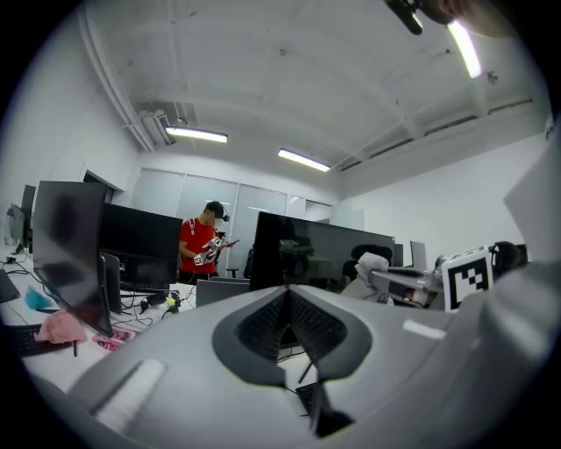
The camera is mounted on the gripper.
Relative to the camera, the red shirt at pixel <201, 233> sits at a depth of 122.6 cm.
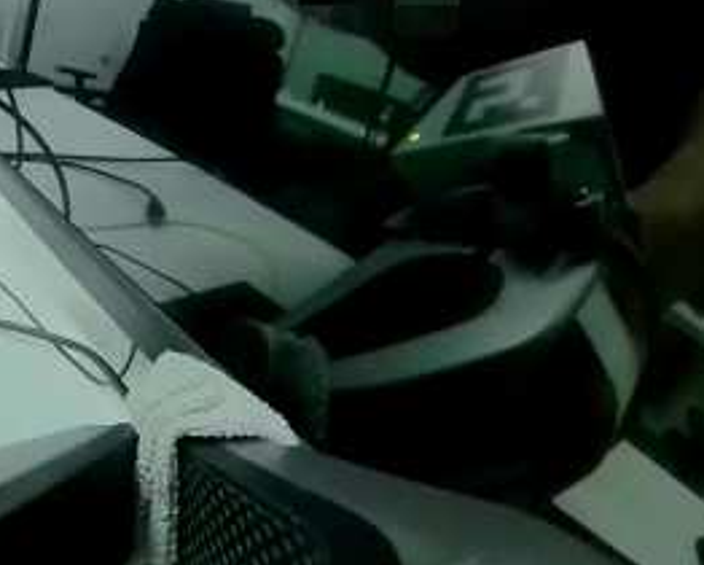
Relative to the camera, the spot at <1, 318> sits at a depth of 19.5 cm.
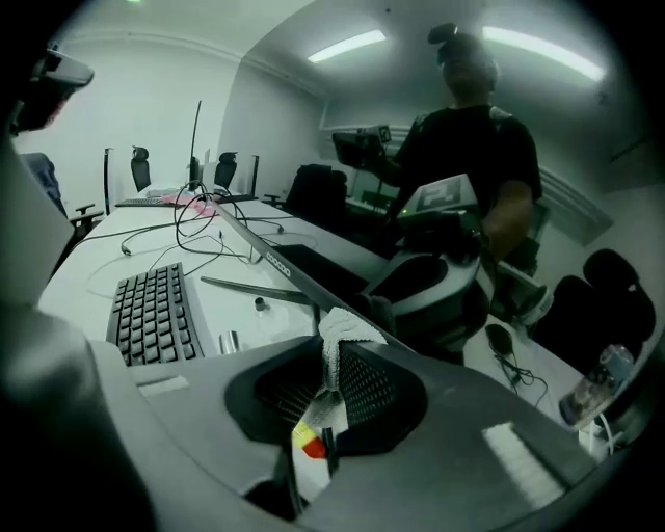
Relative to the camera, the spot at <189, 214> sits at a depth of 49.6 cm.
